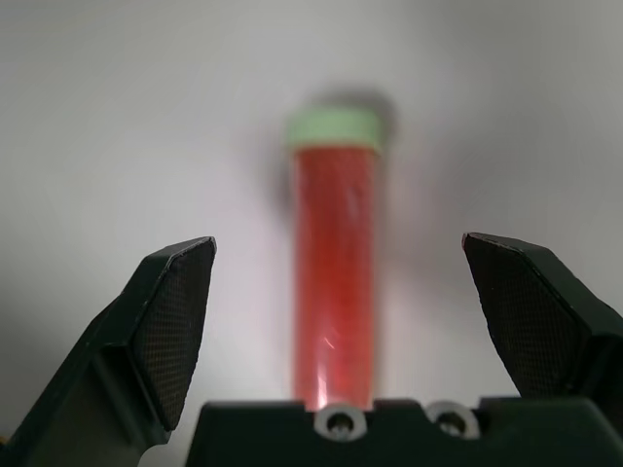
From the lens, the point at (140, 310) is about 6.5 centimeters away.
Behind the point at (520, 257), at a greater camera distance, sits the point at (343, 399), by 4.9 centimeters.
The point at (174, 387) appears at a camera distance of 7.5 centimeters.
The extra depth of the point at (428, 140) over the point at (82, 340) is 8.2 centimeters.
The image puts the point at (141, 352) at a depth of 6.3 centimeters.
